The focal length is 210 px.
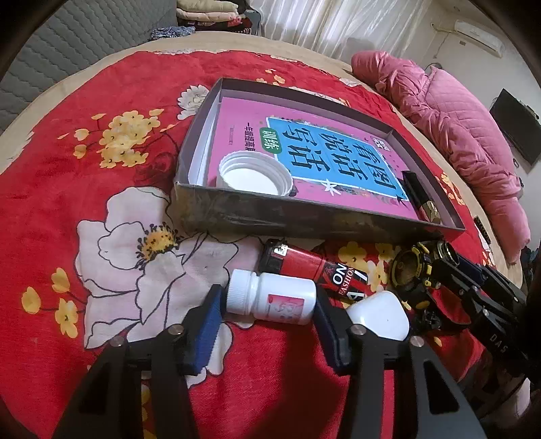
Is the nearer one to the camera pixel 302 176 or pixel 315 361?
pixel 315 361

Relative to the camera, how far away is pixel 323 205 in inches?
4.47

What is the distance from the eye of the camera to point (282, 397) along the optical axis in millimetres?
85

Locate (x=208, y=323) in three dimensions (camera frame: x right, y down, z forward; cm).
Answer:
(-2.7, 3.9, 8.5)

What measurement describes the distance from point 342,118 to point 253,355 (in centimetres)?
33.4

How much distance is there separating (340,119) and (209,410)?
1.217 ft

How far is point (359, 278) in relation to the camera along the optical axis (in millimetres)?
136

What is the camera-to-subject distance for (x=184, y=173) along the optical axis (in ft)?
0.37

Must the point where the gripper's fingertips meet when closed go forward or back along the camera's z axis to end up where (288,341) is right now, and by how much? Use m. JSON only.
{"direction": "back", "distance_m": 0.026}

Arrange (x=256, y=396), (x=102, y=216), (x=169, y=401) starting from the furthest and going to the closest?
(x=102, y=216) → (x=256, y=396) → (x=169, y=401)

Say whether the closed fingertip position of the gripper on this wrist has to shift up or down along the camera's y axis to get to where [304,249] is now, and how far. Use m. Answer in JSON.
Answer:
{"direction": "up", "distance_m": 0.026}

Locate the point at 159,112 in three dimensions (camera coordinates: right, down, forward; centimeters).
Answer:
(-12.5, -14.2, 18.2)

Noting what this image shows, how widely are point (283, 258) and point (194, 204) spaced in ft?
0.20

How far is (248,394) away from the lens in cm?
8.2

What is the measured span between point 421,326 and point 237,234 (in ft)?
0.52

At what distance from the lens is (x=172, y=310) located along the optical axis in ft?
0.30

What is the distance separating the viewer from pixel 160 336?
0.07 metres

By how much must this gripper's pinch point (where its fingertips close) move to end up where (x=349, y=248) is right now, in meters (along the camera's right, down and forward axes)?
(0.064, -0.025, 0.023)

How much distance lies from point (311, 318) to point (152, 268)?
0.09 m

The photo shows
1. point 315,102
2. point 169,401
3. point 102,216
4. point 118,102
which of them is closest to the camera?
point 169,401

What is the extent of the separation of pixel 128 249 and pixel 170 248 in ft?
0.09

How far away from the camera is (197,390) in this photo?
0.08m

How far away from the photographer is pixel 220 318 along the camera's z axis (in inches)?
3.92

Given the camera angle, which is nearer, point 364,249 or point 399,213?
point 364,249

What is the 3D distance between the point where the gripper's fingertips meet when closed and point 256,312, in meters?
0.03

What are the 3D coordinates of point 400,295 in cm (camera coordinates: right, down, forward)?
(10.8, 4.9, 14.1)
